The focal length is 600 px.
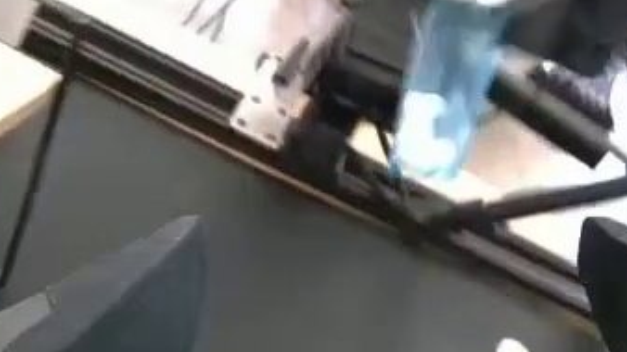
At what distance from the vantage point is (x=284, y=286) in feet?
1.51

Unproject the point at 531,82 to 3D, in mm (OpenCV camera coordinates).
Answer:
(344, -148, 929)

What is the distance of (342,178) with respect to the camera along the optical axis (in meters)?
0.58

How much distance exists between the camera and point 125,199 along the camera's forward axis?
1.495 feet

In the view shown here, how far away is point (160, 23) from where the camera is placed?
0.68 meters

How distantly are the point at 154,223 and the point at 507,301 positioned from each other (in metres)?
0.34

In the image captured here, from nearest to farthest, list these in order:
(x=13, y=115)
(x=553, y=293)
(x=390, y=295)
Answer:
(x=13, y=115), (x=390, y=295), (x=553, y=293)

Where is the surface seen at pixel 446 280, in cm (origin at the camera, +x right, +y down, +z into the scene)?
(12.3, 9.7, 55.7)

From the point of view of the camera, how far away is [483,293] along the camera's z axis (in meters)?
0.57

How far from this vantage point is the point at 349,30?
0.51 metres

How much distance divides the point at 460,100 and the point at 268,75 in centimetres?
50.9

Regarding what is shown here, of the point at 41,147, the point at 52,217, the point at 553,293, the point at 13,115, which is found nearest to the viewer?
the point at 13,115

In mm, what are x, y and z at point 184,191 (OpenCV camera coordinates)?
(-104, 12, 492)

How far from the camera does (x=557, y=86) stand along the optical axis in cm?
92.7

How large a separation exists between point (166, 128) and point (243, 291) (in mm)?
183

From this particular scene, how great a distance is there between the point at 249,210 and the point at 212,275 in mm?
85

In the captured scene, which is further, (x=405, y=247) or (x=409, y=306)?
(x=405, y=247)

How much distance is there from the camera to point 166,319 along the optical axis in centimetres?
9.1

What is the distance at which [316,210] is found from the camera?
551 mm

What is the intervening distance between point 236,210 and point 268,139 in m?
0.09

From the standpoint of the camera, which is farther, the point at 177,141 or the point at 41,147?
the point at 177,141

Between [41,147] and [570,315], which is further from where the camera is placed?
[570,315]

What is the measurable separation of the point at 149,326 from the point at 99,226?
363 millimetres
